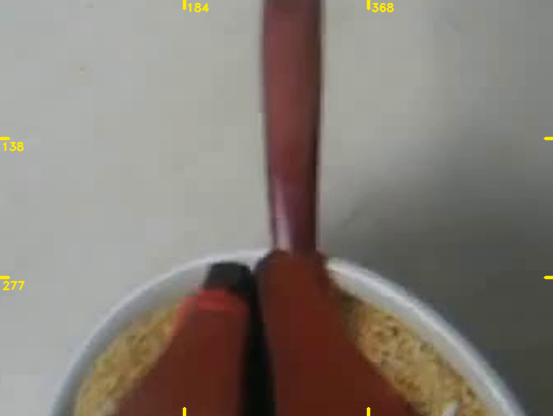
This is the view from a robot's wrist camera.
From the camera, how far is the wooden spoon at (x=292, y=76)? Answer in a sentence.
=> The camera is 0.183 m from the wooden spoon at (x=292, y=76).
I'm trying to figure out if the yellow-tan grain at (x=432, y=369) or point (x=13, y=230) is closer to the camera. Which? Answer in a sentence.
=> The yellow-tan grain at (x=432, y=369) is nearer.
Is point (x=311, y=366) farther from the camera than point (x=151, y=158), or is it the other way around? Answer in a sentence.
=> The more distant is point (x=151, y=158).
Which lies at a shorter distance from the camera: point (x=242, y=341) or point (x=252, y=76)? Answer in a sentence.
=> Point (x=242, y=341) is the nearer one.
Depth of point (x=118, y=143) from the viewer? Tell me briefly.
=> Close to 0.272 m.
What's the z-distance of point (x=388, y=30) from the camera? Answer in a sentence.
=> That's 0.235 m.
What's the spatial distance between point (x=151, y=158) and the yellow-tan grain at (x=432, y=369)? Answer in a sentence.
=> It comes to 0.125 m.
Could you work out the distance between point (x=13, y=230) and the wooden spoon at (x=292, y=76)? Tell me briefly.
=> About 0.146 m apart.
